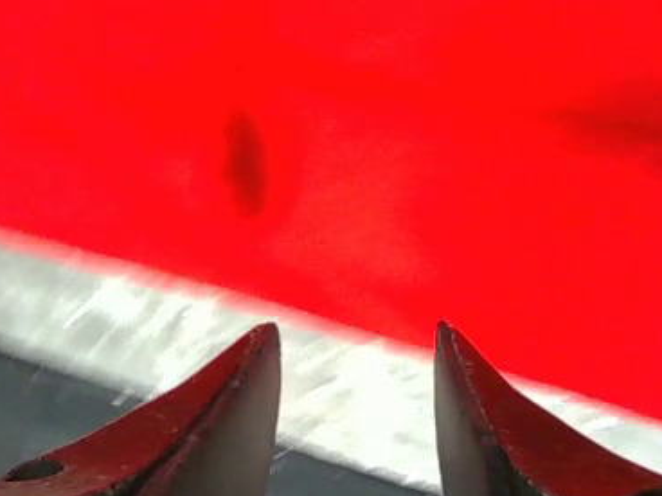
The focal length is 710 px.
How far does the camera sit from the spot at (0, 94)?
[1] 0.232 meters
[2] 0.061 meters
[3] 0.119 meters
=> 1
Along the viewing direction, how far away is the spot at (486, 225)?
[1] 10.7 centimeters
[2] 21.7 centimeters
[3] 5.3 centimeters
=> 2
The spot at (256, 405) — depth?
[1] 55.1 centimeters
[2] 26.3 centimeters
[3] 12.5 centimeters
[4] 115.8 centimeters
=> 3
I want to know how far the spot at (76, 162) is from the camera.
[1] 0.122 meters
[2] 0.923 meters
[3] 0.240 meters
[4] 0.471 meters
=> 3
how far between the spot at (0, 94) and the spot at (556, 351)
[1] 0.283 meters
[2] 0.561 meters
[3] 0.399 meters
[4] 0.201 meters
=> 4
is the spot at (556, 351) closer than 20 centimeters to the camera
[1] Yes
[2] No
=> 2
